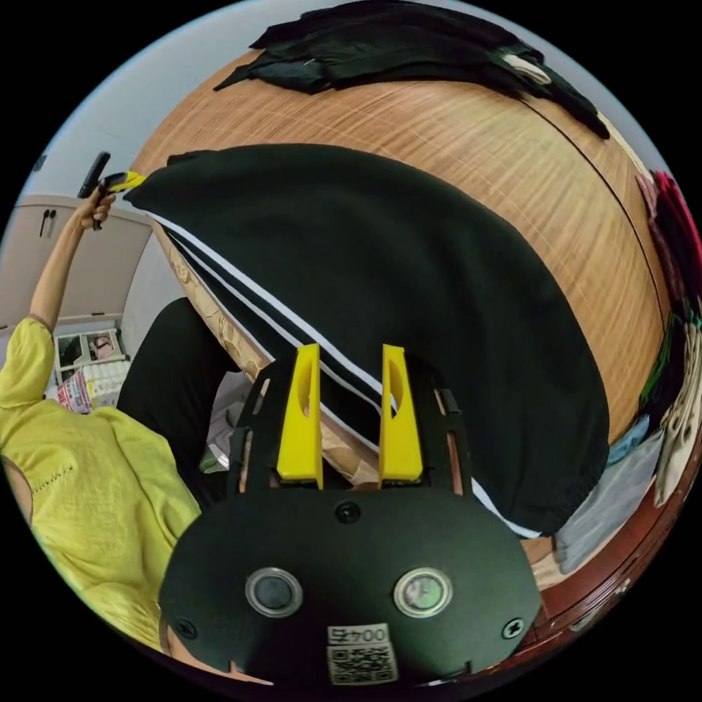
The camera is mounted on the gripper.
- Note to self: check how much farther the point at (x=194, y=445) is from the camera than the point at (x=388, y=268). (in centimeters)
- 20.7 cm
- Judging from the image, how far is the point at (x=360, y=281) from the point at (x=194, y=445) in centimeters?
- 58.1 cm
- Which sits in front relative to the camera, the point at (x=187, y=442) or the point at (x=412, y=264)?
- the point at (x=412, y=264)
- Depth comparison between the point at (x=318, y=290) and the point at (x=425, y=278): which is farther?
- the point at (x=318, y=290)
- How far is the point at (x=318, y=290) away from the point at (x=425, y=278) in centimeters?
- 12.5 cm
